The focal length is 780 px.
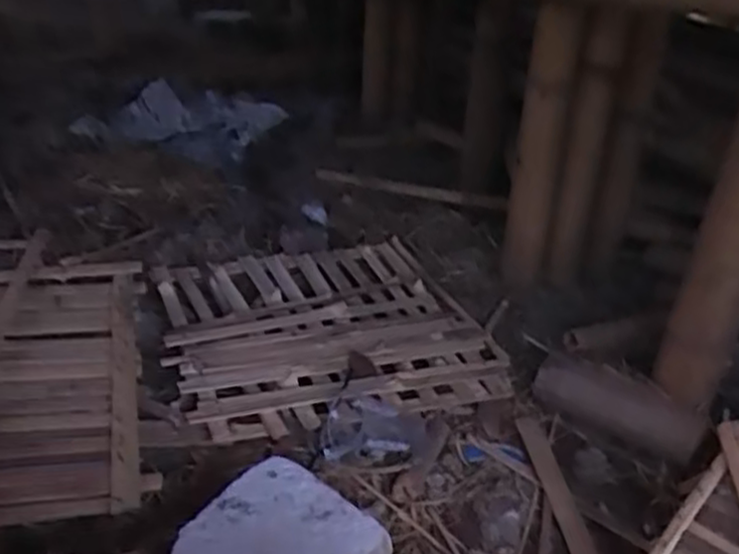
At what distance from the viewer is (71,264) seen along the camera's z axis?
3.839 ft

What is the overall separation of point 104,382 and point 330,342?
14.46 inches

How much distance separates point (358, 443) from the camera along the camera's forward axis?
42.91 inches

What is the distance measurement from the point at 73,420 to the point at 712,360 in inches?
34.85

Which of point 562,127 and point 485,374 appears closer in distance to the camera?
point 485,374

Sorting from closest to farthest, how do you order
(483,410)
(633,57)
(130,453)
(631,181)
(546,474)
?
(130,453) → (546,474) → (483,410) → (633,57) → (631,181)

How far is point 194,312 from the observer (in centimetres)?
133.1

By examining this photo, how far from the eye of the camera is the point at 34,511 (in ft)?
2.924

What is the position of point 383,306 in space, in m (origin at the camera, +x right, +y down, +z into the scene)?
(0.026, 0.051, 1.362)

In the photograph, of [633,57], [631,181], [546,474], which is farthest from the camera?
[631,181]

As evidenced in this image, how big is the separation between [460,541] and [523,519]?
0.090 m

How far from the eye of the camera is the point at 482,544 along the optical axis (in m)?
1.005

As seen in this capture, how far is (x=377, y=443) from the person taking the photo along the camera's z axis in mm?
1093

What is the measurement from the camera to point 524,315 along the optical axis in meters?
1.461

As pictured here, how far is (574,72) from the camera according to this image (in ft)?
4.483

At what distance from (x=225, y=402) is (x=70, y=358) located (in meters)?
0.216

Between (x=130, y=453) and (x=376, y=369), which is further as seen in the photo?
(x=376, y=369)

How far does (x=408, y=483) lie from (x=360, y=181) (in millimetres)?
947

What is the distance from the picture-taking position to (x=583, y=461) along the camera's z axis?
3.841 ft

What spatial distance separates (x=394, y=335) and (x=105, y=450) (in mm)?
526

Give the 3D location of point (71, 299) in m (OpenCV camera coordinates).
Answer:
(-0.432, 0.032, 1.146)

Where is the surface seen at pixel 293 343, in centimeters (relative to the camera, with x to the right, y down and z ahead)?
(-12.2, 10.6, 125.5)

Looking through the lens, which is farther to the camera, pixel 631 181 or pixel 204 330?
pixel 631 181
